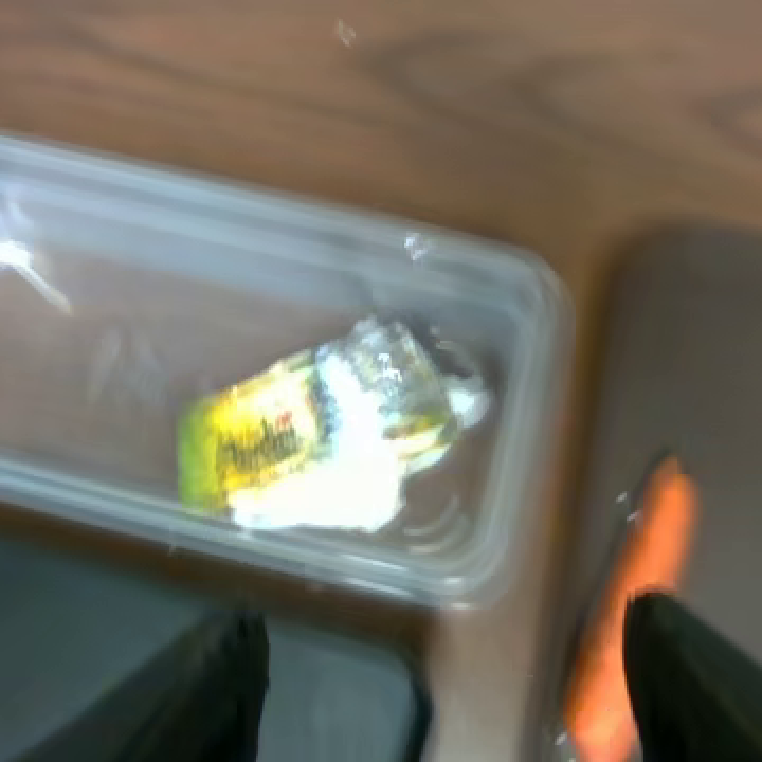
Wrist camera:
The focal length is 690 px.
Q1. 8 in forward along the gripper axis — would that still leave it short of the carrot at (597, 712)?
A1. No.

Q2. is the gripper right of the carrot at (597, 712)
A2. No.

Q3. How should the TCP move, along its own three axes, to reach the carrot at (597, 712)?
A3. Right 2.6 in; down 7.5 in; forward 5.3 in.

